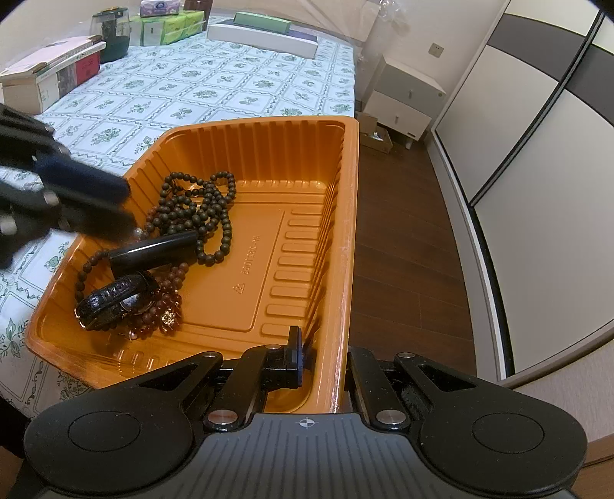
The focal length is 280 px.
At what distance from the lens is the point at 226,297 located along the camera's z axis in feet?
0.681

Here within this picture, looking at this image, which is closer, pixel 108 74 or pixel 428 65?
pixel 108 74

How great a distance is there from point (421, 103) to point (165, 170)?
1.685 meters

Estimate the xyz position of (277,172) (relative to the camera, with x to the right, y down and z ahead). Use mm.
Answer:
(-31, -98, 291)

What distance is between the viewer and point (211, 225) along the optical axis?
246 millimetres

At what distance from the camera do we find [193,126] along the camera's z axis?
0.900 feet

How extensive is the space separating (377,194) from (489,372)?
37.10 inches

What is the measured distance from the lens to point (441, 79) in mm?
1531

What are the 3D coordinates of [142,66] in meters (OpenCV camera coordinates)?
(-0.392, -0.474, 0.479)

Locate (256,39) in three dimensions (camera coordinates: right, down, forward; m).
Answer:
(-0.158, -0.713, 0.691)

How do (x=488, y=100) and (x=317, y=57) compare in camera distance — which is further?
(x=488, y=100)

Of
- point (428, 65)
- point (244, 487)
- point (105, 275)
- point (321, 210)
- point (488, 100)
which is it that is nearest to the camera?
point (244, 487)

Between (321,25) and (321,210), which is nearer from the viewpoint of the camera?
(321,210)

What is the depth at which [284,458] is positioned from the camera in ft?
0.140

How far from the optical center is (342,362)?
10.4cm

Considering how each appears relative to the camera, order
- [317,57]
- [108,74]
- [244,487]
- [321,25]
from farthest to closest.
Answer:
[321,25] → [317,57] → [108,74] → [244,487]

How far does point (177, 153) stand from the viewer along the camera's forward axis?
28.3cm

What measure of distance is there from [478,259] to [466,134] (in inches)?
32.38

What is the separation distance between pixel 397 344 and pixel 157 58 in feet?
3.664

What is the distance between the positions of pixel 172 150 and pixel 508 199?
1273mm

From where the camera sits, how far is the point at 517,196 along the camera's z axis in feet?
3.130

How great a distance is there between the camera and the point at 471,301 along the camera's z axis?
1.088 meters

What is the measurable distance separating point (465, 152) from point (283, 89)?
130.3cm
